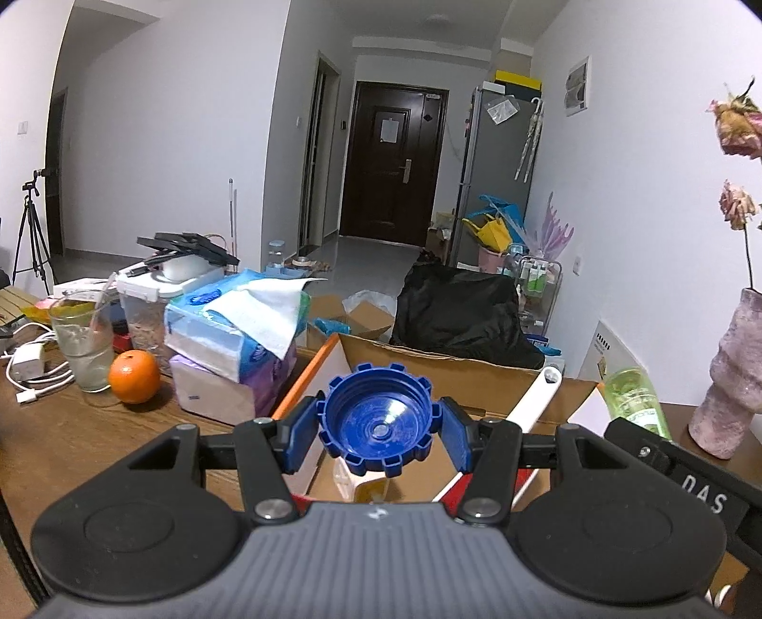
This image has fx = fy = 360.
### For grasp planning: is the width of the blue cap at column 379, row 417 less than 3 cm?
[A] No [B] Yes
[A]

### what move in the camera's directions, left/right, up/down and forward/back, gets the cardboard box at column 369, row 321 to where the blue cap at column 379, row 417 is?
[A] 5.2 cm to the right, 2.5 cm down and 168.6 cm back [B] 5.2 cm to the left, 2.5 cm down and 168.6 cm back [C] 5.2 cm to the right, 2.5 cm up and 168.6 cm back [D] 5.2 cm to the left, 2.5 cm up and 168.6 cm back
[A]

